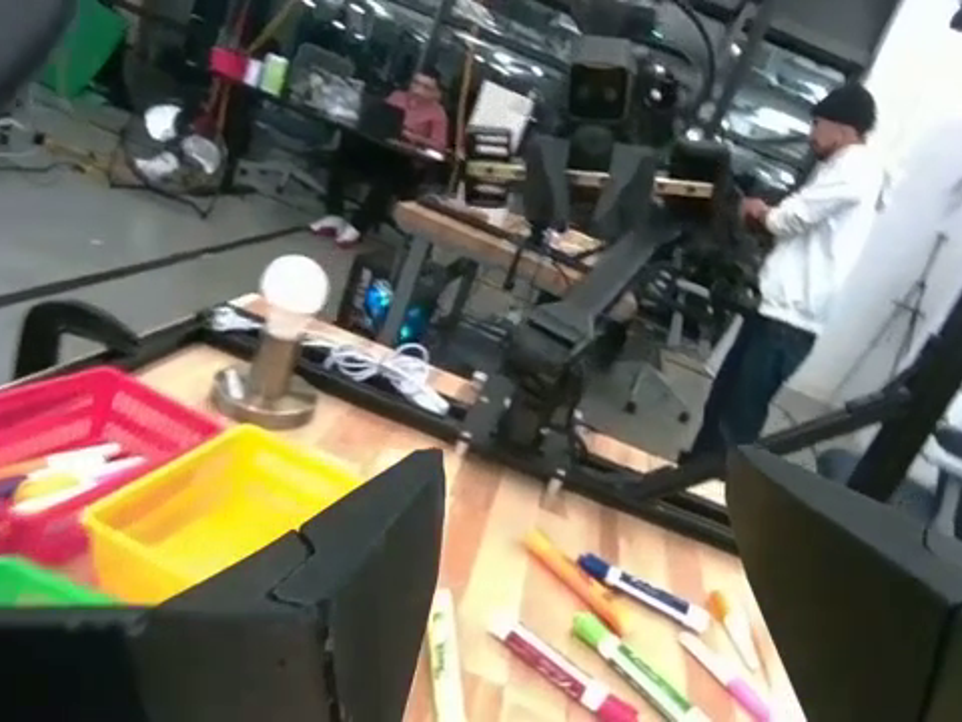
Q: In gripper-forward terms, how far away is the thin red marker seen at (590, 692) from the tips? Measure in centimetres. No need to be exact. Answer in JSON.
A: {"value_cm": 23}
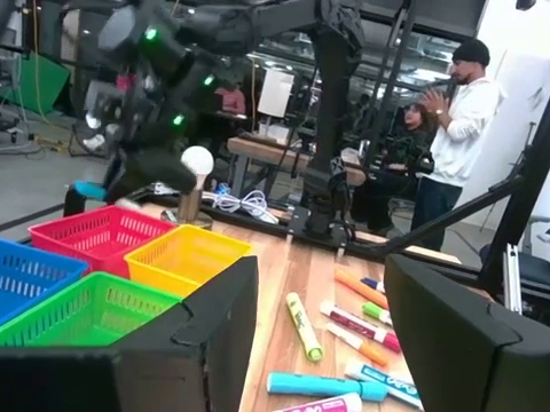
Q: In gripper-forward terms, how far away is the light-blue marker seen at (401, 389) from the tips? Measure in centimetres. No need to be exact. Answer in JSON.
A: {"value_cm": 20}
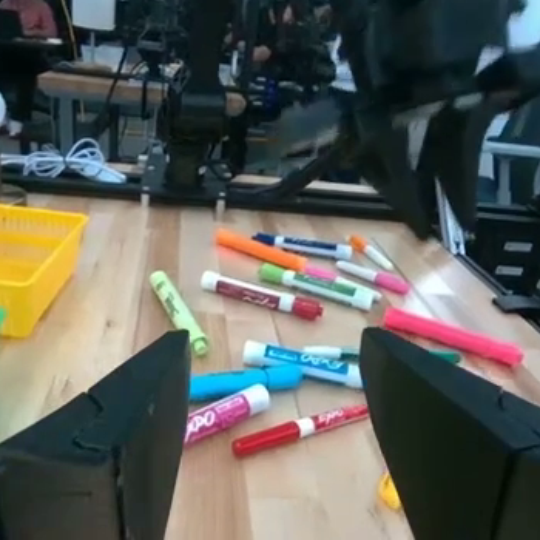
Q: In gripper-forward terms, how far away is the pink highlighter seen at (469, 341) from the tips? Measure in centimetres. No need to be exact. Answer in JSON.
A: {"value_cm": 30}
